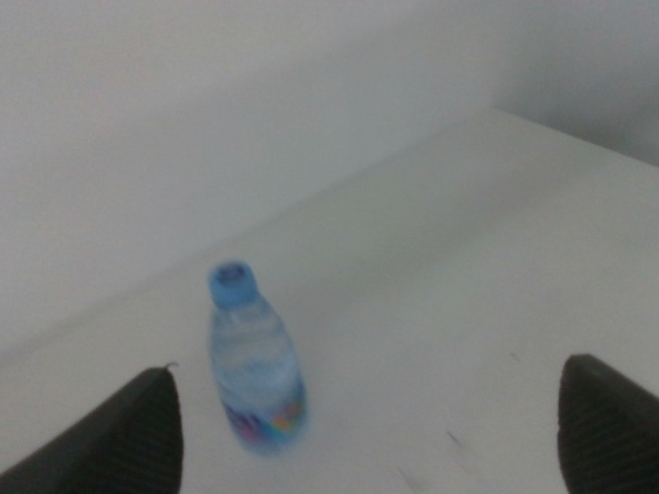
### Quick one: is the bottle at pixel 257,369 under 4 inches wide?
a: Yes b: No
a

